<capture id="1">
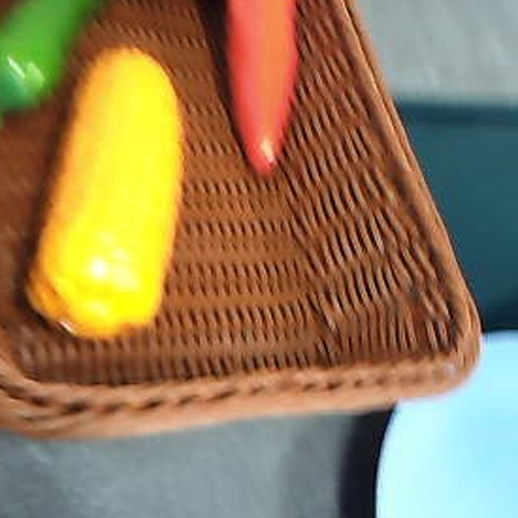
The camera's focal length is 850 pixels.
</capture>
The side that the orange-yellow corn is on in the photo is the left.
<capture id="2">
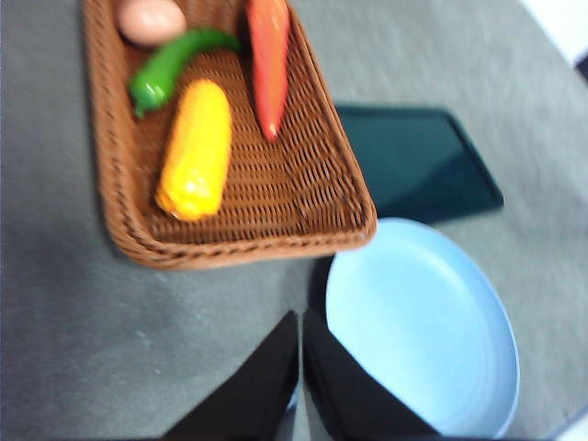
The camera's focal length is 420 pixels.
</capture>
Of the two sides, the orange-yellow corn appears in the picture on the left.
